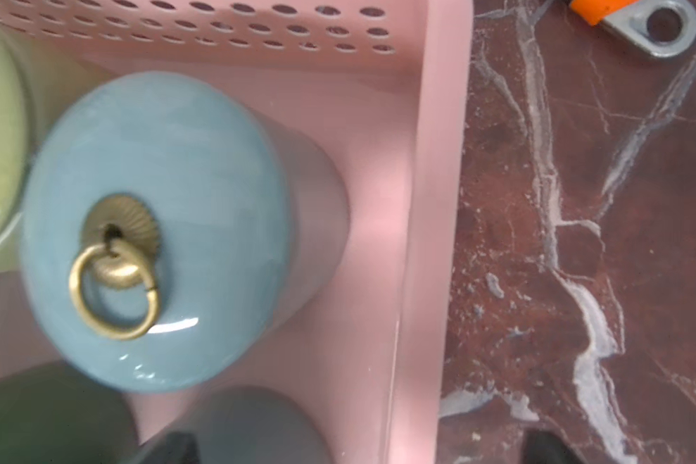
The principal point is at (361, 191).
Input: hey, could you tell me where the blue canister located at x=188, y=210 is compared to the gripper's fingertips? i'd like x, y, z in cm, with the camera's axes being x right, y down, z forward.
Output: -4.2, -4.5, 2.2
